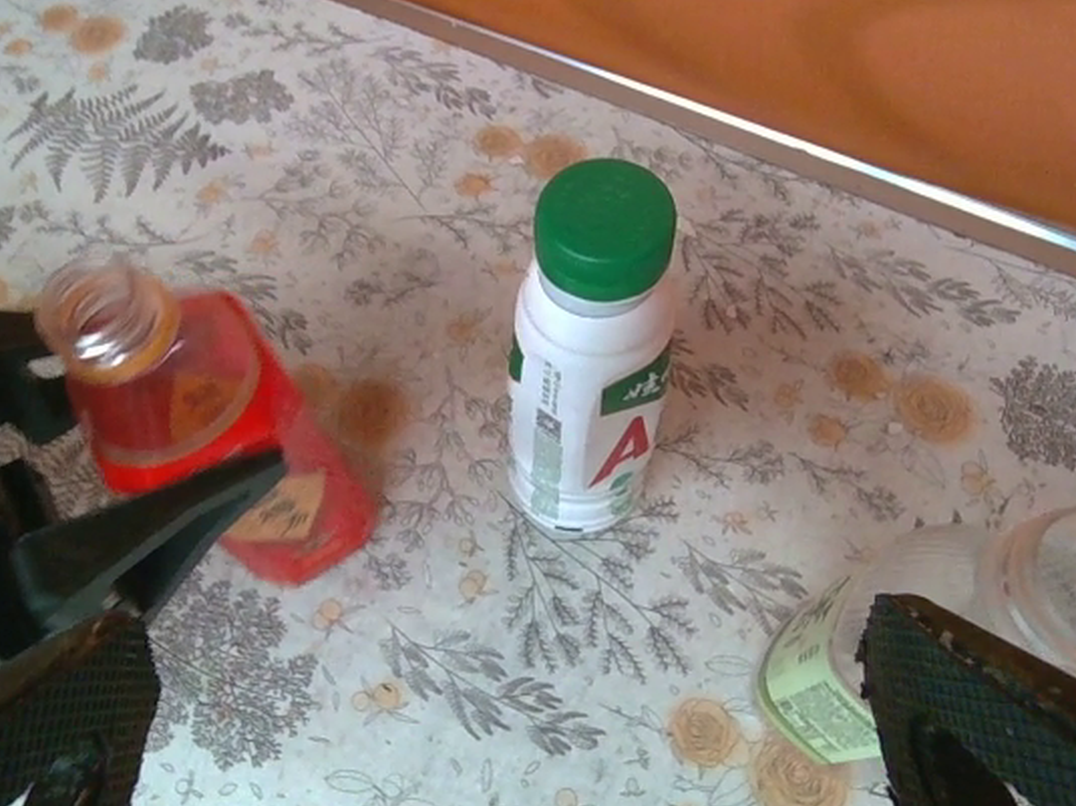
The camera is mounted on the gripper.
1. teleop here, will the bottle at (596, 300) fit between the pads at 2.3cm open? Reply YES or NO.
NO
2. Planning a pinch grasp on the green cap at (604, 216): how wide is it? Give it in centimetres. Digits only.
3.8
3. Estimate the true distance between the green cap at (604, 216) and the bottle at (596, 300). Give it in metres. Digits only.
0.024
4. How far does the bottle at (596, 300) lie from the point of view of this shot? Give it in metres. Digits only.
0.224
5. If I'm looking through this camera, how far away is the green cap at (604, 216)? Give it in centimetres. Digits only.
21.6
